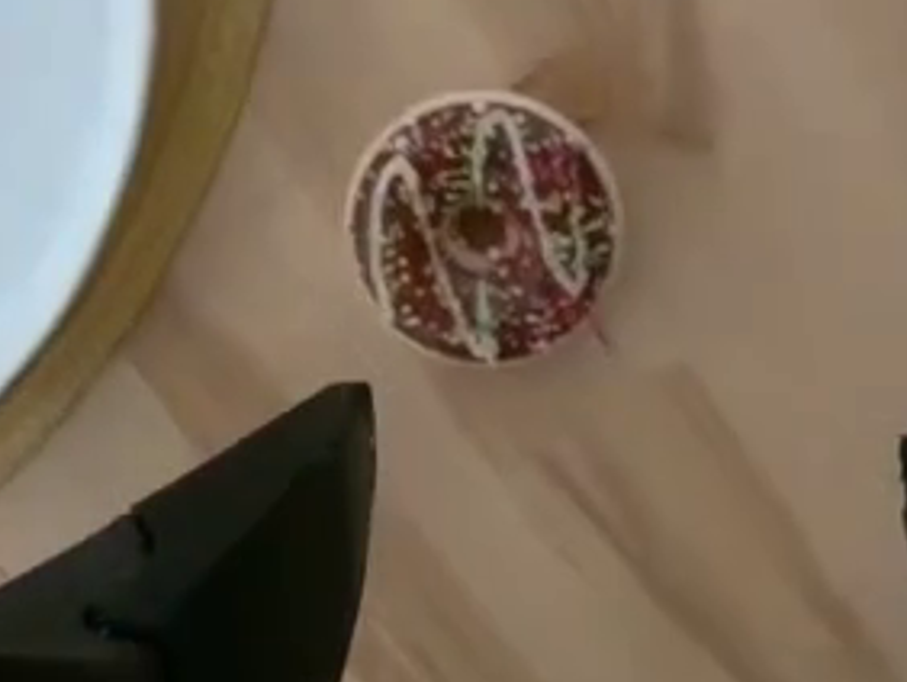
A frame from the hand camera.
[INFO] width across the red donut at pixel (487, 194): 4.7 centimetres.
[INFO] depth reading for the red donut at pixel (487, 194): 18.1 centimetres.
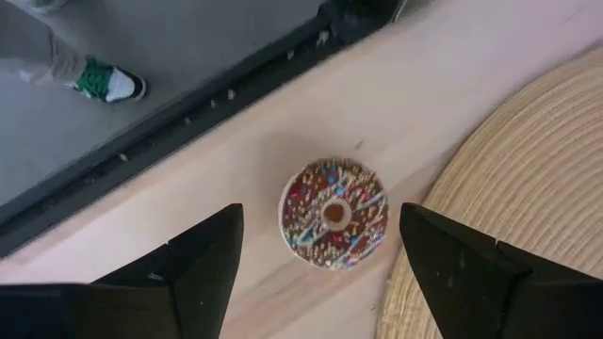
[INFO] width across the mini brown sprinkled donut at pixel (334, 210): 4.7 centimetres.
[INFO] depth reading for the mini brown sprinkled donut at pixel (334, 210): 12.9 centimetres.
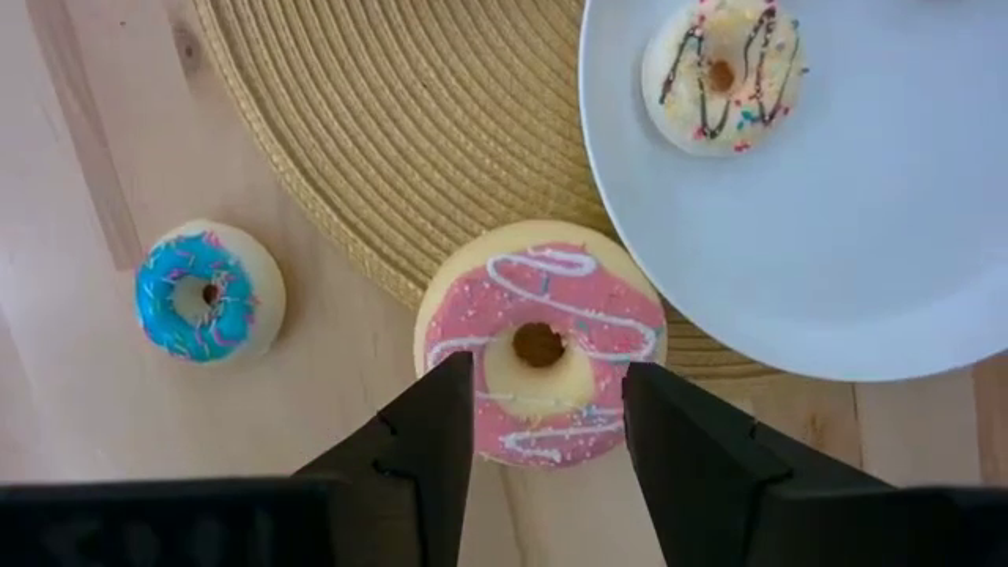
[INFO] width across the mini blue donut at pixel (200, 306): 4.6 centimetres.
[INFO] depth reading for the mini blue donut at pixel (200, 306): 17.2 centimetres.
